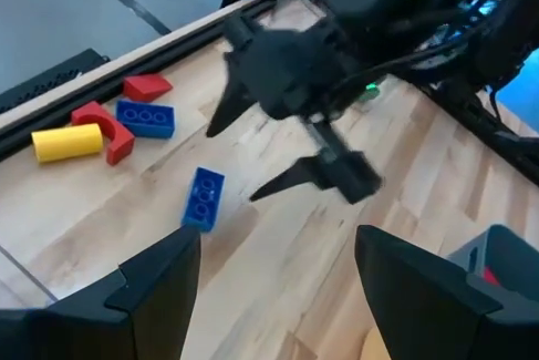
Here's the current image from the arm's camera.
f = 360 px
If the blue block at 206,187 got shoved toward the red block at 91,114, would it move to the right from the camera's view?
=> No
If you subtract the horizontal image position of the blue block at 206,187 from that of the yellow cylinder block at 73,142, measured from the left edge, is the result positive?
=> No
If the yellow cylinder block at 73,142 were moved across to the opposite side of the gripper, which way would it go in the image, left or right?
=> Right
